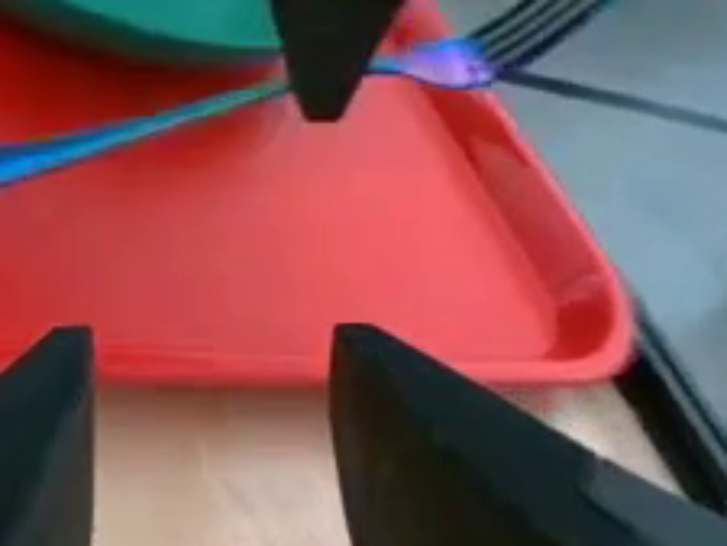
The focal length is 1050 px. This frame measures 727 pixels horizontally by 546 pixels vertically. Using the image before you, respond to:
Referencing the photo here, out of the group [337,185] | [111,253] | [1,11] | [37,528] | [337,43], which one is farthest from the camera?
[337,185]

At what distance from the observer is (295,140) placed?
438 millimetres

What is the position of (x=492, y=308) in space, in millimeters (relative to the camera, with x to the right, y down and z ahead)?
(47, 13, 437)

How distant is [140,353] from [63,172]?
3.52 inches

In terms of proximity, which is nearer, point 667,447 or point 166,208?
point 166,208

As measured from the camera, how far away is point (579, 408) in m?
0.424

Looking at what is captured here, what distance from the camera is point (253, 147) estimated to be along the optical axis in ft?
1.372

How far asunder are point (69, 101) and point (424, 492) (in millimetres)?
320

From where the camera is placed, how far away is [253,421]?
327 millimetres

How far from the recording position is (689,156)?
289.2 cm

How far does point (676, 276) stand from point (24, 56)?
86.55 inches

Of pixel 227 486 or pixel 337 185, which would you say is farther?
pixel 337 185

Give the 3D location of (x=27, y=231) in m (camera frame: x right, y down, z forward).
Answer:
(-0.106, -0.013, 0.319)

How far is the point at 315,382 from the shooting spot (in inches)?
12.86

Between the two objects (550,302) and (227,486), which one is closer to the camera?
(227,486)

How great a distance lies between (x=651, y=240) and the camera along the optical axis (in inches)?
97.41

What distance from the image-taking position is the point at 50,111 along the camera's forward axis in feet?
1.190

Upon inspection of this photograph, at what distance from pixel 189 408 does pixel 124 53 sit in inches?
5.49

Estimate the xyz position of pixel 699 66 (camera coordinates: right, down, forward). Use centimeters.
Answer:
(97.0, -62.6, 338.9)

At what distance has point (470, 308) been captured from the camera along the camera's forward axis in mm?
428

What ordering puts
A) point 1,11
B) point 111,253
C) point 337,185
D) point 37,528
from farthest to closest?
point 337,185 > point 1,11 > point 111,253 > point 37,528

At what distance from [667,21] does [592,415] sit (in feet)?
10.989

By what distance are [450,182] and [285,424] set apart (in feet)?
0.602
